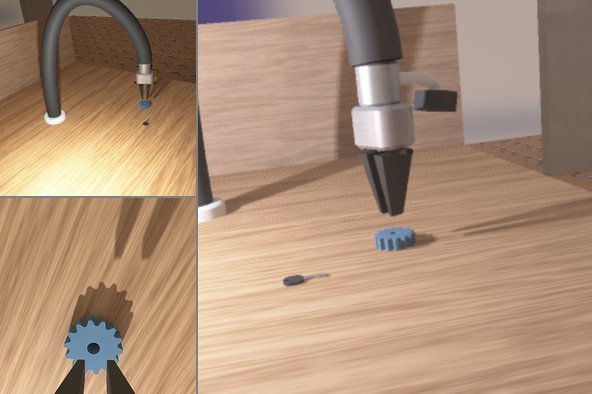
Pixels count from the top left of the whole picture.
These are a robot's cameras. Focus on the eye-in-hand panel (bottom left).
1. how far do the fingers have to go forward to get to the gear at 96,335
Looks like 0.024 m.
